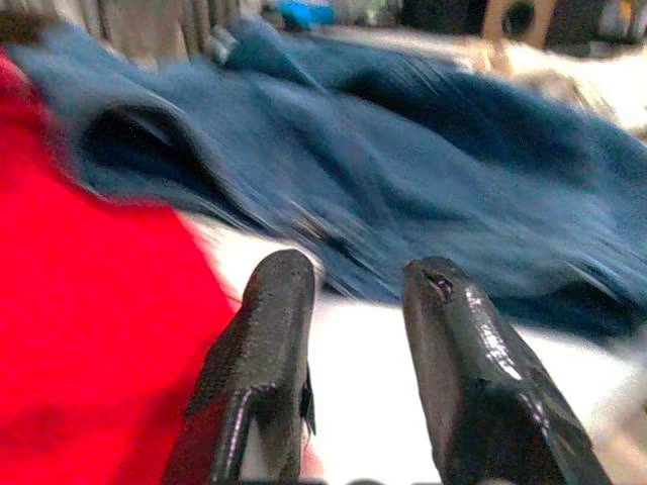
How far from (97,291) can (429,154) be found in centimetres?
20.7

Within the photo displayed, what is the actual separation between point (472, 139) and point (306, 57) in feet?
0.415

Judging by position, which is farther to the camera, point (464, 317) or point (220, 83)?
point (220, 83)

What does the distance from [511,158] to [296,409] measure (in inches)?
9.60

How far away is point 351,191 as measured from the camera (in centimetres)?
24.1

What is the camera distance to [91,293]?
0.115 metres

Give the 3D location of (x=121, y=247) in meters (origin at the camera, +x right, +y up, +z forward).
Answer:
(-0.067, -0.002, 0.132)

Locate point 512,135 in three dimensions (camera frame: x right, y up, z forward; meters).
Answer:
(0.118, 0.068, 0.257)

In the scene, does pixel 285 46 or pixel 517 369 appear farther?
pixel 285 46

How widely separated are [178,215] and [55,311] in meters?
0.052

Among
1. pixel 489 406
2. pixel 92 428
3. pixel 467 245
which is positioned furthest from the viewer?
pixel 467 245

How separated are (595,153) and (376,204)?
13.5 cm

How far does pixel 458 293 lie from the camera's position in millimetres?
74

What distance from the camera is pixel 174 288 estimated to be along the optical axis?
0.400ft

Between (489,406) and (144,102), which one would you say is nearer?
(489,406)

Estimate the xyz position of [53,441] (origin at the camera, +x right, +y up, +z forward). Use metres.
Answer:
(-0.059, -0.043, 0.087)

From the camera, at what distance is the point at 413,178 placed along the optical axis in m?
0.246

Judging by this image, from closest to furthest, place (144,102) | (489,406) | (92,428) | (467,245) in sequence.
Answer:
(489,406), (92,428), (144,102), (467,245)

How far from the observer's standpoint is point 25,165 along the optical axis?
0.475 feet

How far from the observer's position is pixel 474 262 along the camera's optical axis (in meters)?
0.208

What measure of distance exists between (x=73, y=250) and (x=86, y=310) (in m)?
0.027

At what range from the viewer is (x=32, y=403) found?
0.296ft

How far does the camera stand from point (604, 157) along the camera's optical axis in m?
0.238
